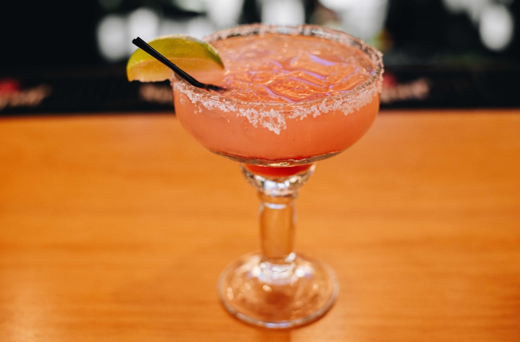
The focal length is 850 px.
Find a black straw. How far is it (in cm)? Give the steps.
Pixel: (173, 66)
Opposite edges: (132, 40), (220, 90)
Apparent size = sqrt((220 - 132)^2 + (90 - 40)^2) = 101 px
Actual size ≈ 5.4 cm
Depth = focal length * actual size / apparent size = 850 * 5.4 / 101 = 45.4 cm
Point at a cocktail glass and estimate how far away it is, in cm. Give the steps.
Pixel: (282, 159)
Opposite edges: (269, 327), (292, 28)
Apparent size = sqrt((292 - 269)^2 + (327 - 28)^2) = 300 px
Actual size ≈ 17.7 cm
Depth = focal length * actual size / apparent size = 850 * 17.7 / 300 = 50.1 cm
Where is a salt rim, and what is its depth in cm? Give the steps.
Pixel: (288, 111)
Opposite edges: (174, 89), (381, 73)
Apparent size = sqrt((381 - 174)^2 + (89 - 73)^2) = 208 px
Actual size ≈ 11.0 cm
Depth = focal length * actual size / apparent size = 850 * 11.0 / 208 = 45.0 cm
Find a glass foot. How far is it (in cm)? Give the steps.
Pixel: (278, 290)
Opposite edges: (218, 288), (337, 291)
Apparent size = sqrt((337 - 218)^2 + (291 - 288)^2) = 119 px
Actual size ≈ 7.6 cm
Depth = focal length * actual size / apparent size = 850 * 7.6 / 119 = 54.3 cm
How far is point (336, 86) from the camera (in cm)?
46.8
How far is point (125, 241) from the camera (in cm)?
56.2
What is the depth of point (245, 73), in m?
0.49
